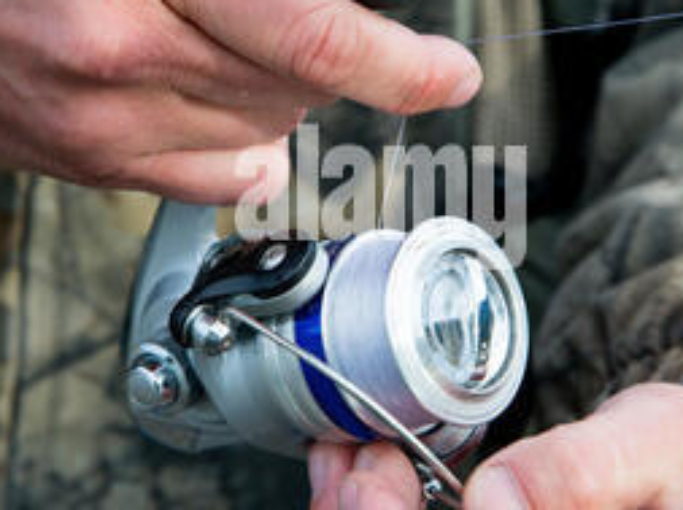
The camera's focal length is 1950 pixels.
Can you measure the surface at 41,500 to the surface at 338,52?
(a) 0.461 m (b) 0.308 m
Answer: b
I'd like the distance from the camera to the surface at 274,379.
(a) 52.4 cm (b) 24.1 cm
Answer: a
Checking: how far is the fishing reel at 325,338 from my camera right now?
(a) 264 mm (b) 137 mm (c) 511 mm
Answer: c
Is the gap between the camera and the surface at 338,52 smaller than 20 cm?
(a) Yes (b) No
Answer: b
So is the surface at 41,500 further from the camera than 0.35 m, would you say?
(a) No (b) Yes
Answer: b
